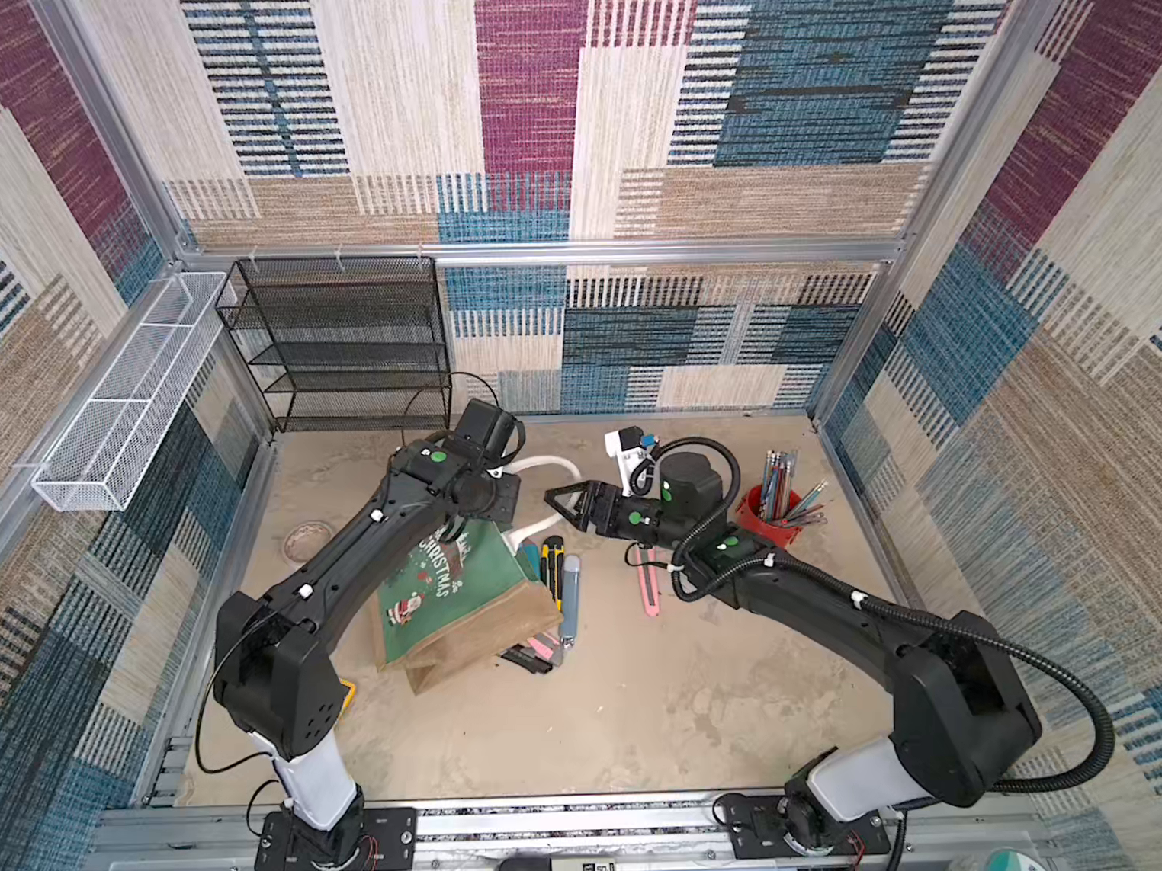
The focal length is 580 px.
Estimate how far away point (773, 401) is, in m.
1.26
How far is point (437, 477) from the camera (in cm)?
57.6
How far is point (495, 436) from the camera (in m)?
0.67
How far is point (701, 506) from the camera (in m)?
0.64
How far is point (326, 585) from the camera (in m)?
0.48
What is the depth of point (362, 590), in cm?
50.7
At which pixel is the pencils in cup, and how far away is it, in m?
(778, 468), 0.948 m
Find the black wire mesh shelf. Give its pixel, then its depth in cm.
(319, 342), 112.5 cm
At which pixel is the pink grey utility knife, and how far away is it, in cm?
(554, 652), 89.9 cm
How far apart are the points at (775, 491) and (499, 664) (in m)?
0.53
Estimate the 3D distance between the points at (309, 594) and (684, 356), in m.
0.92
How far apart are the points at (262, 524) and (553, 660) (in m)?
0.60
